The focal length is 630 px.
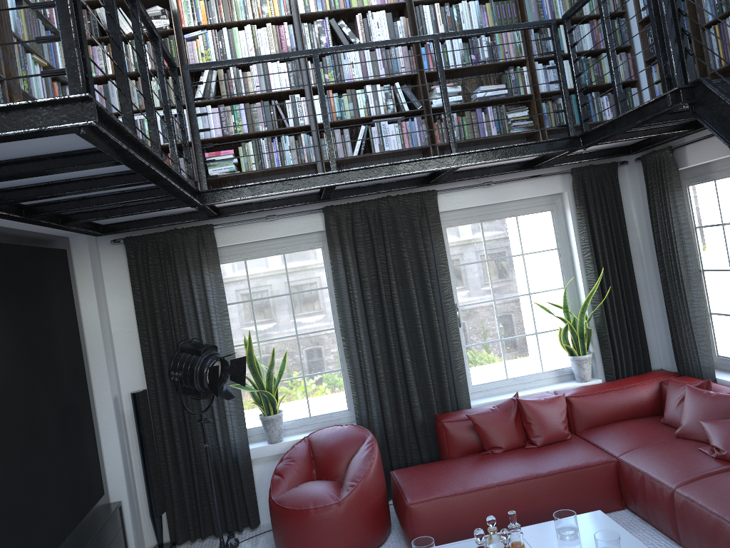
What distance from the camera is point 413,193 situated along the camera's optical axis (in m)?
5.10

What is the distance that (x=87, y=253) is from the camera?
4652 millimetres

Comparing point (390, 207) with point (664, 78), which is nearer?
point (664, 78)

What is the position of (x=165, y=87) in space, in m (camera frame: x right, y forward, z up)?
(-1.11, 3.51, 0.89)

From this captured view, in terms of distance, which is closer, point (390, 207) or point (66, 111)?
point (66, 111)

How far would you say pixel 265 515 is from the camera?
496cm

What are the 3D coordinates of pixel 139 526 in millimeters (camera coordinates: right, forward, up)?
(-1709, 4785, -2106)

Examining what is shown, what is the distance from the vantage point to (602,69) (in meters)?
5.15

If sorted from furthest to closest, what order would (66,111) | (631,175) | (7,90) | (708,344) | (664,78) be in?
(631,175) → (708,344) → (664,78) → (7,90) → (66,111)

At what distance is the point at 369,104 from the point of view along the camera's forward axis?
4917 mm

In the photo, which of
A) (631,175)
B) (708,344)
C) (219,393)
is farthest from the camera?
(631,175)

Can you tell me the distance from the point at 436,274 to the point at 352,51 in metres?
1.88

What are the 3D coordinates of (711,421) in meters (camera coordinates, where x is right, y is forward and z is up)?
(2.18, 3.98, -1.09)

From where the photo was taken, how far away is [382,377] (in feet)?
16.4

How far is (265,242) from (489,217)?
1.90 m

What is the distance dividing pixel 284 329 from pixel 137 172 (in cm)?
271

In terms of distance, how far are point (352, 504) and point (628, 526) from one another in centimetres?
173

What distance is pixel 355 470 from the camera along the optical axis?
168 inches

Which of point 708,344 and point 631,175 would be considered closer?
point 708,344

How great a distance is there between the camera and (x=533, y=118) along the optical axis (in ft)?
16.8

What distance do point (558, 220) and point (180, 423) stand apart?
352 cm

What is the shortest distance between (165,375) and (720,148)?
14.2 ft

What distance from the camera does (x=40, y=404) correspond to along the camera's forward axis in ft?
12.1
